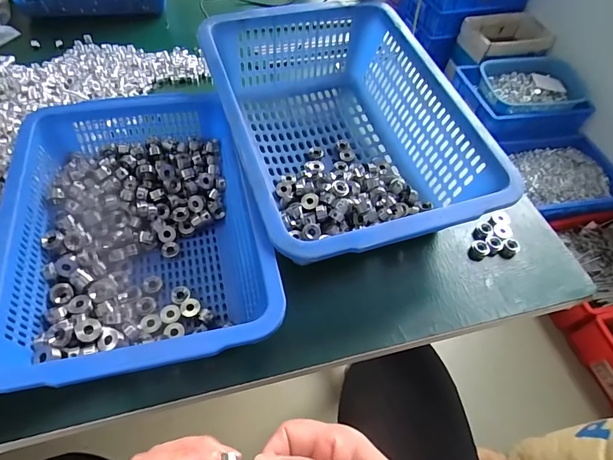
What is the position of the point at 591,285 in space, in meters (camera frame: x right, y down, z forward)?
(0.321, 0.062, 0.481)

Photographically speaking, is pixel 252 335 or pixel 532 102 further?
pixel 532 102

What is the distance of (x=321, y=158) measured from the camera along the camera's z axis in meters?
0.559

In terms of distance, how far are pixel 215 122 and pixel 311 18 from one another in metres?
0.203

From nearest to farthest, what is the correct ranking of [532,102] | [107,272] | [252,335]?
1. [252,335]
2. [107,272]
3. [532,102]

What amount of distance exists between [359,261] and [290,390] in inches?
25.52

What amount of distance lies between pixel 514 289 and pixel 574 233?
3.741 feet

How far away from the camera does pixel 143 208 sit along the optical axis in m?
0.438

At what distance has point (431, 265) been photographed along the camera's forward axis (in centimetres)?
48.4

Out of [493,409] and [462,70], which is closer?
[493,409]

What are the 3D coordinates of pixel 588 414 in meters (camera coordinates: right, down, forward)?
(0.749, 0.490, 1.145)

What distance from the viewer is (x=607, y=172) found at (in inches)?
59.32

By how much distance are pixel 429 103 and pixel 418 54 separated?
0.066 meters

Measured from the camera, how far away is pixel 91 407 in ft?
1.155

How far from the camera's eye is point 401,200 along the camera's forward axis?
1.704 ft

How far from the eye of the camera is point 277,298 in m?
0.330

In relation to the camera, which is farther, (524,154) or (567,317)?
(524,154)

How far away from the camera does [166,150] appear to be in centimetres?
47.3

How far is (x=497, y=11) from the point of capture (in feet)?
5.771

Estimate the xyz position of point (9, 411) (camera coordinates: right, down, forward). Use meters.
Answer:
(-0.243, 0.149, 0.328)

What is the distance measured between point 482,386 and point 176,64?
1.135m

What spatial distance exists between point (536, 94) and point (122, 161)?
66.25 inches

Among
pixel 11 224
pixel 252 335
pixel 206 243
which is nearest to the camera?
pixel 252 335
